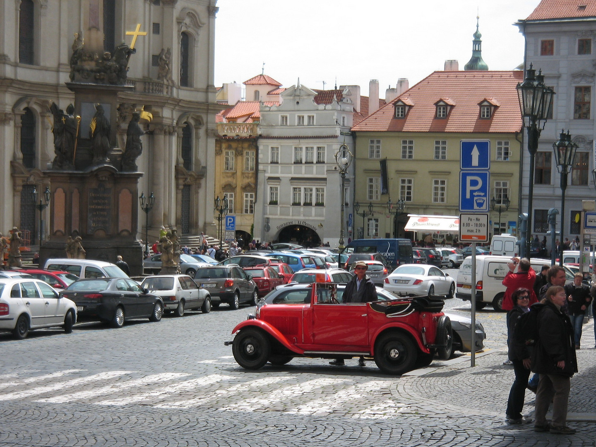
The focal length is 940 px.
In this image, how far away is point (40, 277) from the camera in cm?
2736

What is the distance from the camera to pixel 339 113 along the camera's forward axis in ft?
258

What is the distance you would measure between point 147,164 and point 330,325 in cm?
4758

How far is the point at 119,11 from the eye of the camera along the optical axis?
58.5m

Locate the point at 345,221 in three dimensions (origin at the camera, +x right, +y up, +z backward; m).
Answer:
(3.98, 0.16, -78.75)

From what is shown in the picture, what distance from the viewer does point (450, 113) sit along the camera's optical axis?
77938mm

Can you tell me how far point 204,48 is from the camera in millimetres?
66312

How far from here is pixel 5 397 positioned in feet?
43.2

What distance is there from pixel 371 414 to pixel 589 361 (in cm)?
647

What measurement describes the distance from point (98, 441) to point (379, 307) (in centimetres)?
661

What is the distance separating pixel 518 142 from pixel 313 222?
1789 centimetres

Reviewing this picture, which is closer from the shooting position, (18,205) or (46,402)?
(46,402)

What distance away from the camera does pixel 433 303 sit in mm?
15562

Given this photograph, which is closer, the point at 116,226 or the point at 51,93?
the point at 116,226

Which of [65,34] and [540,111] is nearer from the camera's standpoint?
[540,111]

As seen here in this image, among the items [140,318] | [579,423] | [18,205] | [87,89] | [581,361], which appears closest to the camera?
[579,423]

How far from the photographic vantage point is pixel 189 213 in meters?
66.2

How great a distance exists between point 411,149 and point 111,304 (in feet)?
184

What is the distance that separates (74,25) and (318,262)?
2282 cm

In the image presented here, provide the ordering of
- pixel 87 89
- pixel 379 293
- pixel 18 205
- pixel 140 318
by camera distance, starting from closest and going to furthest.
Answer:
pixel 379 293
pixel 140 318
pixel 87 89
pixel 18 205

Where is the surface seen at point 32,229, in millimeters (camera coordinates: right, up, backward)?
(-15147, -342, -53906)

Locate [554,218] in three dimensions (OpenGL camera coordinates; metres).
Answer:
(10.90, 0.20, -40.16)

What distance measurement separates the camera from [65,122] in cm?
3297
